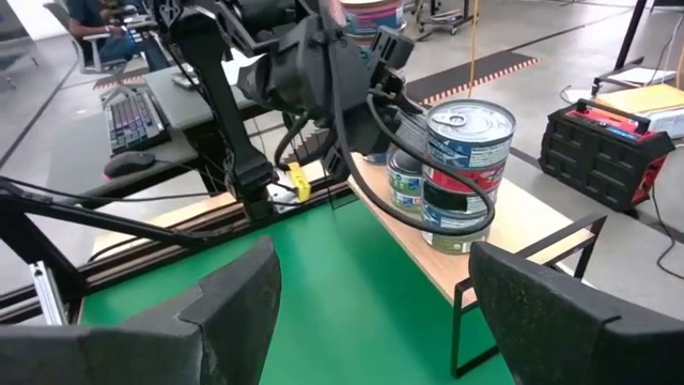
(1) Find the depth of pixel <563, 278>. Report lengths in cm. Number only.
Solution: 7.7
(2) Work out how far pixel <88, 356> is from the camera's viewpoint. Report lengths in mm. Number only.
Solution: 36
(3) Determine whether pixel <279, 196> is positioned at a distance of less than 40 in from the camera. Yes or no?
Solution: yes
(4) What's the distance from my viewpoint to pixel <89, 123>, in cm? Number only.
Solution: 110.2
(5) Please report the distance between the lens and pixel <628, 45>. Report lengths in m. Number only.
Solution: 2.816
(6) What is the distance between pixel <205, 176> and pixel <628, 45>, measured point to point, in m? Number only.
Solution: 3.492
